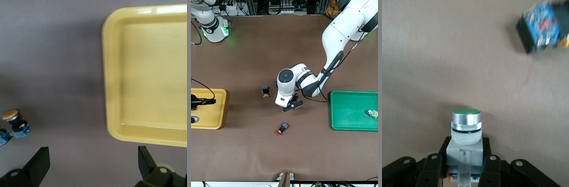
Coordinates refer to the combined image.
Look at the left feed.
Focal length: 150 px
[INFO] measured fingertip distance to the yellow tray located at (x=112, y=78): 15.3cm
